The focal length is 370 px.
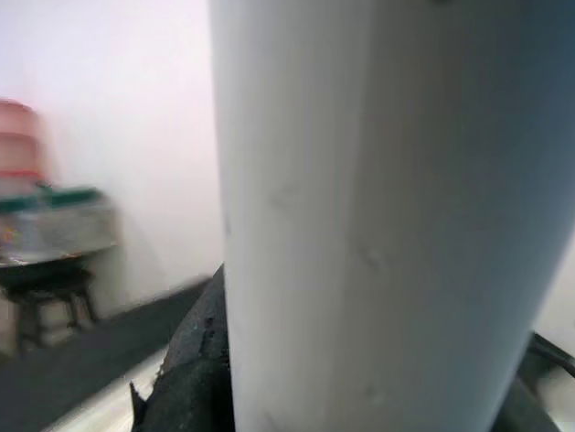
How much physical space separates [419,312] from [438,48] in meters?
0.036

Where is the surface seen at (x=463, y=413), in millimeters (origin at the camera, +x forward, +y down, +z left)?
(62, 33, -30)

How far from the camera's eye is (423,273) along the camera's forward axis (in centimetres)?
5.1

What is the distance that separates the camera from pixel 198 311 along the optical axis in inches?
3.07

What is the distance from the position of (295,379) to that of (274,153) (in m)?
0.037

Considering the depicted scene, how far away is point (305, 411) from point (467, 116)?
52mm

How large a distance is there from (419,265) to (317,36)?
1.29 inches

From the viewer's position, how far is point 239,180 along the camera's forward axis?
6.1 cm

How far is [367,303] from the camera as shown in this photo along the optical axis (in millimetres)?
53

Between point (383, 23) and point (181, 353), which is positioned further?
point (181, 353)

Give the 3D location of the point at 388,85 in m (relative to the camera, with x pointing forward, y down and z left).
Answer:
(0.049, -0.017, -0.013)

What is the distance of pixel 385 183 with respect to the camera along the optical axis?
48 millimetres

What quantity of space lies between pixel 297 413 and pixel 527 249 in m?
0.045

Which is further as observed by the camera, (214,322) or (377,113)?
(214,322)

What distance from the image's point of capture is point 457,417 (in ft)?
0.205

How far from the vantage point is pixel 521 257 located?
0.180ft

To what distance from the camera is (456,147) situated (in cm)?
4.7

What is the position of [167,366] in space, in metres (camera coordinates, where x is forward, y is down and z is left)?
(0.068, 0.028, 0.022)

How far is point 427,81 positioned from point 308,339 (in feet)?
0.134

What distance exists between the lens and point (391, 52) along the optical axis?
4.9cm

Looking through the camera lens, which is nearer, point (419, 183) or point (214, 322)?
point (419, 183)
